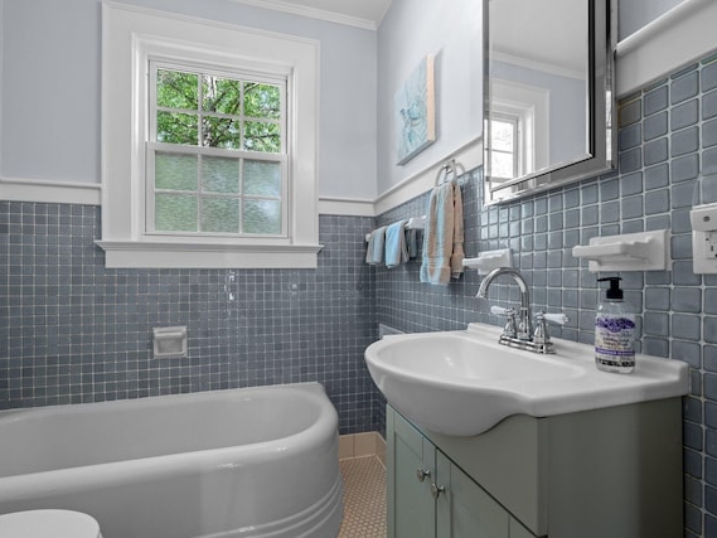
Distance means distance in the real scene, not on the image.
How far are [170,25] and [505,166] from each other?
76.5 inches

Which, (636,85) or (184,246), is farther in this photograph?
(184,246)

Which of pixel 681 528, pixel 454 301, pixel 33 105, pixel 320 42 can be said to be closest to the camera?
pixel 681 528

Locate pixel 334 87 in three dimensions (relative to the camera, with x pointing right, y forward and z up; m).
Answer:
(-0.15, 2.25, 1.12)

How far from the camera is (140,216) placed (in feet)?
6.44

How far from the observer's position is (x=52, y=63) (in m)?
1.80

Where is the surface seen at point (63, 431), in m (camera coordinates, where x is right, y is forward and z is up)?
(-1.38, 1.72, -0.76)

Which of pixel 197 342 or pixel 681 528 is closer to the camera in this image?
pixel 681 528

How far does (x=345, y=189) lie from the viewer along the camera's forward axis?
2.29 meters

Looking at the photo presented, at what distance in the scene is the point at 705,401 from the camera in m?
0.66

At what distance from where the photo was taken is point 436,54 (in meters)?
1.62

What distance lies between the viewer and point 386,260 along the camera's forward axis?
184cm

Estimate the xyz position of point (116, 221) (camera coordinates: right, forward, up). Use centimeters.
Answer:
(-124, 188, 25)

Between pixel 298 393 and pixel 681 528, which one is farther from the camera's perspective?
pixel 298 393

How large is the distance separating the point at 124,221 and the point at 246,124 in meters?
0.89

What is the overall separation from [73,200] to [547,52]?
6.98 ft

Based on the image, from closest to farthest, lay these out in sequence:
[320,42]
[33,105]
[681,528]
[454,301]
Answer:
[681,528], [454,301], [33,105], [320,42]

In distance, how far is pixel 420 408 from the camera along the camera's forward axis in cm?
72

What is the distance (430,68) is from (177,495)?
76.7 inches

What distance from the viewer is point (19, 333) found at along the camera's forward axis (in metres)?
1.76

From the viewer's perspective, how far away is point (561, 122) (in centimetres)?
96

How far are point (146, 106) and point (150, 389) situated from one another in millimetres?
1543

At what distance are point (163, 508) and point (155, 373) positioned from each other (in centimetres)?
87
